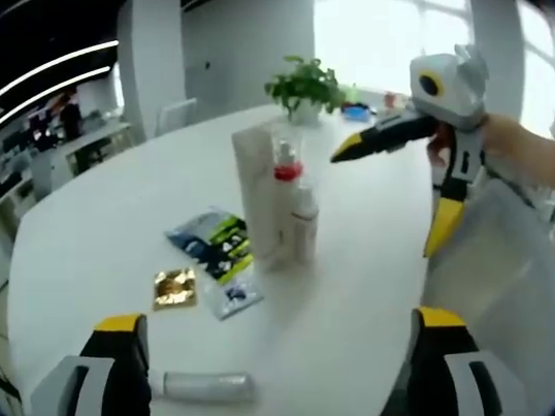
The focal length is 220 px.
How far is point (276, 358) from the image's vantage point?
0.189m

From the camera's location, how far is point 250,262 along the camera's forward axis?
0.992ft

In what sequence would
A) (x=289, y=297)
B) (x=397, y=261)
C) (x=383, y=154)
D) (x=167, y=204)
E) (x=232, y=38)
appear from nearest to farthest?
(x=289, y=297), (x=397, y=261), (x=167, y=204), (x=383, y=154), (x=232, y=38)

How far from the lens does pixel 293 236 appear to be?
11.02 inches

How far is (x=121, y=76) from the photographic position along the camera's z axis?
199.9cm

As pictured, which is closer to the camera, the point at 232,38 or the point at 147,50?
the point at 147,50

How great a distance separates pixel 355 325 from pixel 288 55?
9.302 ft

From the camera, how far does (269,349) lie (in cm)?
19.9

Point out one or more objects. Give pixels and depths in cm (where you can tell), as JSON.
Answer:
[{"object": "bigger blue-and-yellow packet", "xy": [209, 243], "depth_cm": 33.2}, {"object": "potted plant", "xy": [301, 85], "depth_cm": 87.8}, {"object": "round white table", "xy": [77, 245]}]

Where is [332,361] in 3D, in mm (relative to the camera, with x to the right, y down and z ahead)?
(57, 159, 182)

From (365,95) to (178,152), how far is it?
2.105 metres

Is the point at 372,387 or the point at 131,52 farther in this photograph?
the point at 131,52

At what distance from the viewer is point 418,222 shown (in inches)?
14.27

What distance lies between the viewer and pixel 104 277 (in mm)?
267

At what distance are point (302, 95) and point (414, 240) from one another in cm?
81.6

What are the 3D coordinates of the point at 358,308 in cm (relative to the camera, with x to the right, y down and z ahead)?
(9.8, 12.1, 23.4)

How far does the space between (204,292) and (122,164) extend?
74.2cm

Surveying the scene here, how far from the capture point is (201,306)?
244 mm
